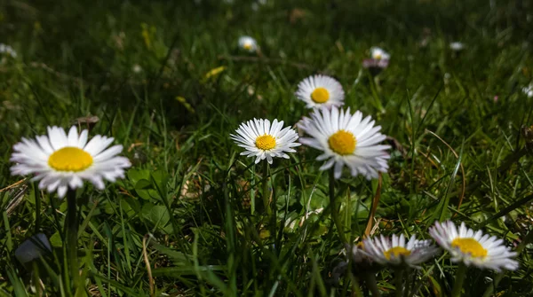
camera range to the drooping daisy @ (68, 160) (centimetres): 13.3
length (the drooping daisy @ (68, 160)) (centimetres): 2.3
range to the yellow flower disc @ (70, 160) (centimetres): 13.4
